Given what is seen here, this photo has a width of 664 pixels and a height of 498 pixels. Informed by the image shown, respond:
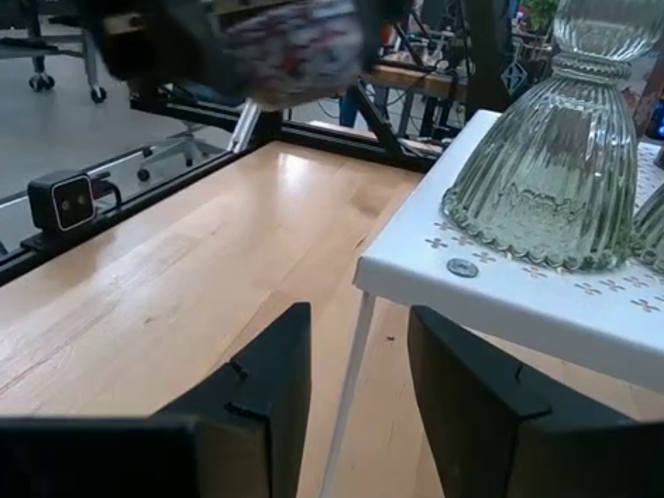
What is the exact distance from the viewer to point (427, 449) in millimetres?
270

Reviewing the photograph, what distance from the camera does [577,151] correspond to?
0.512 ft

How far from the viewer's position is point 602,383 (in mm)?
344

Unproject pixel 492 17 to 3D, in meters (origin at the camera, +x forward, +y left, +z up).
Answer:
(0.556, -0.195, 0.281)

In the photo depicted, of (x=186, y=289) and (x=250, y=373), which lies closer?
(x=250, y=373)

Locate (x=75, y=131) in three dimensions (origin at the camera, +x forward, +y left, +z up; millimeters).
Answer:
(3070, 1753, 798)

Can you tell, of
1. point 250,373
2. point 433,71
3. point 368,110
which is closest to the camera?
point 250,373

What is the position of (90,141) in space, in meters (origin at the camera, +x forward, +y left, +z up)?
(2.946, 1.578, 0.701)

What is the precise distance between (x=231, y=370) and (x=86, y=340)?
28.3cm

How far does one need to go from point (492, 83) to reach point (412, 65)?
1.467 m

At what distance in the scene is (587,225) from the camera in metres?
0.155

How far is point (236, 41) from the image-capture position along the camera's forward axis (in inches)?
8.56

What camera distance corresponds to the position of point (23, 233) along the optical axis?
192.0 centimetres

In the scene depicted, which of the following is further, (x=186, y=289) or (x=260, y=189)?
(x=260, y=189)

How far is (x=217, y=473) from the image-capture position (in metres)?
0.040

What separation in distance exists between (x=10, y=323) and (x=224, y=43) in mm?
248

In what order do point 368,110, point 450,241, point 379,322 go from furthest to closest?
point 368,110, point 379,322, point 450,241

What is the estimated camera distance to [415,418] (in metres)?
0.290

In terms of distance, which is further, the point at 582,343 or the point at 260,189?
the point at 260,189

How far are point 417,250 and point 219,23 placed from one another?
0.509ft

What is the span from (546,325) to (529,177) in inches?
2.22

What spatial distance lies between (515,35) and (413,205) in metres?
0.500

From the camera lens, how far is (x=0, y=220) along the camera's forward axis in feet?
6.491
